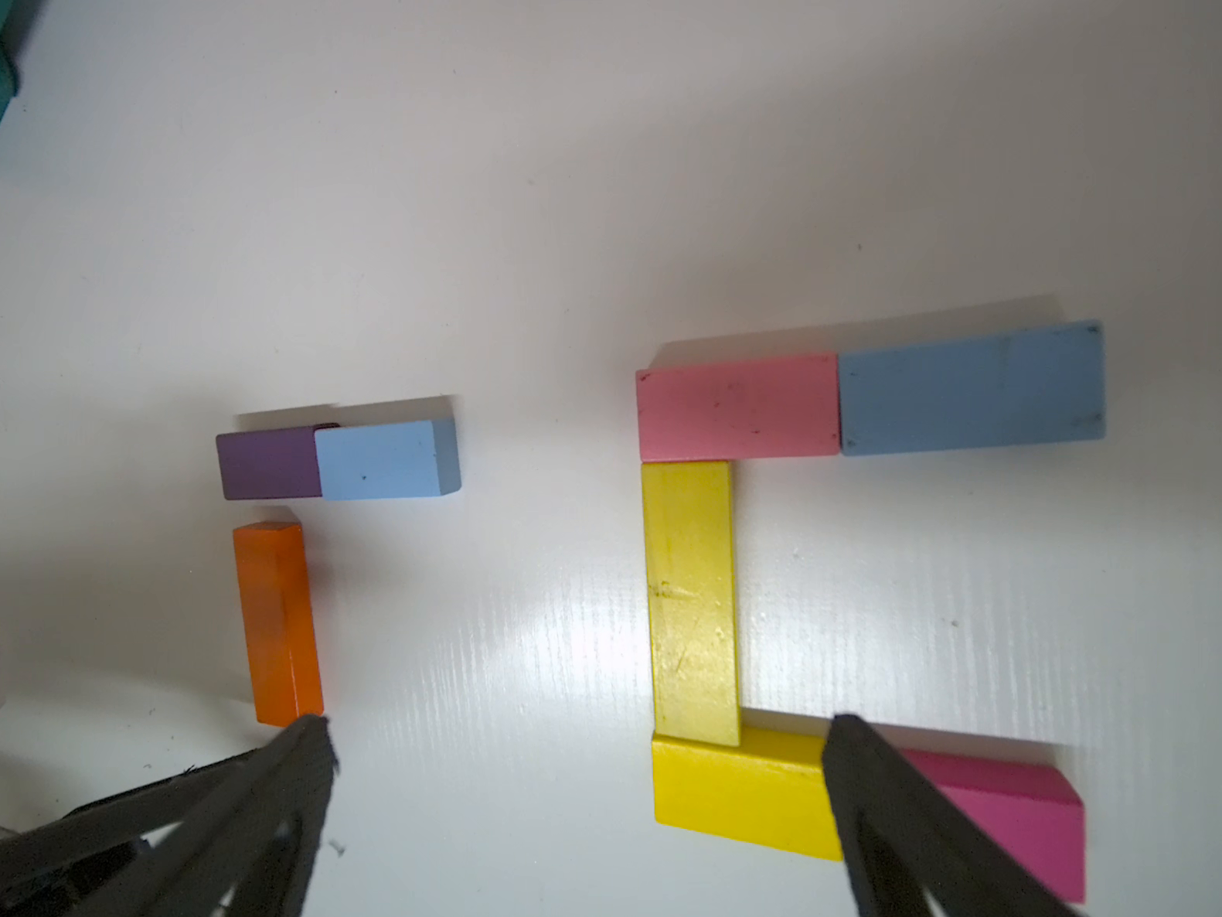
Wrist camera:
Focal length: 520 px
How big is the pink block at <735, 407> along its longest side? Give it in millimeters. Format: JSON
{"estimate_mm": 59}
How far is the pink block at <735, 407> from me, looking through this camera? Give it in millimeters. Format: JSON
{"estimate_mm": 162}
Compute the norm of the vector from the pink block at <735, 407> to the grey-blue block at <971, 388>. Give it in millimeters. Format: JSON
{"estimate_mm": 61}
